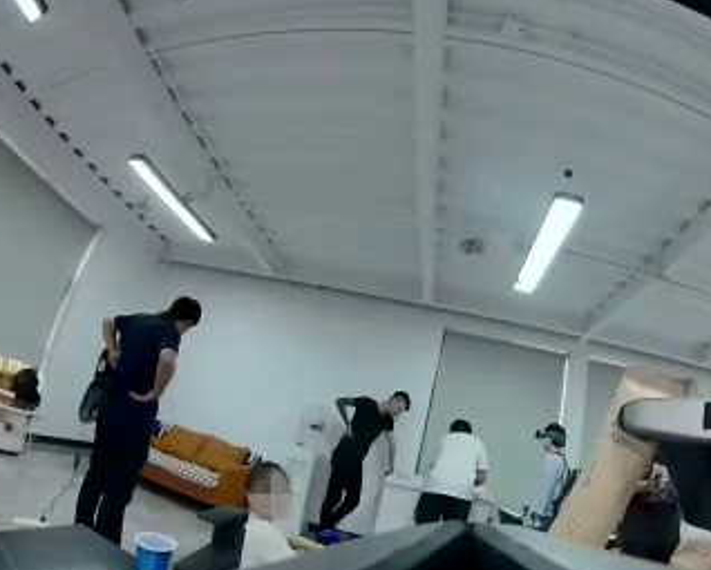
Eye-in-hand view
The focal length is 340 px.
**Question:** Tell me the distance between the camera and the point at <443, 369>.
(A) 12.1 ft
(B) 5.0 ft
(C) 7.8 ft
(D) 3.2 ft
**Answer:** (A) 12.1 ft

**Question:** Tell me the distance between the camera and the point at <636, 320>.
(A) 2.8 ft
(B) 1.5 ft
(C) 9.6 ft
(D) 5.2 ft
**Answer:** (C) 9.6 ft

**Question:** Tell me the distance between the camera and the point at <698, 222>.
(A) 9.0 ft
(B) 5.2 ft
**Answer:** (B) 5.2 ft

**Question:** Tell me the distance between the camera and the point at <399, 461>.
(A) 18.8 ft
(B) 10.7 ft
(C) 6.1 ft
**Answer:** (B) 10.7 ft

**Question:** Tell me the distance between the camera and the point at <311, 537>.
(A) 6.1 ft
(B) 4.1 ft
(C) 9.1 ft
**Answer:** (C) 9.1 ft

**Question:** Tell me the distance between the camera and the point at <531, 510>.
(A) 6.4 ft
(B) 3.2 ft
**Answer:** (A) 6.4 ft

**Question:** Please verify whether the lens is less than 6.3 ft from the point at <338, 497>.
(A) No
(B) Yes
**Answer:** (A) No

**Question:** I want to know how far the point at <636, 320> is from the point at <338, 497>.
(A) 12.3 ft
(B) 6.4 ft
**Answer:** (A) 12.3 ft

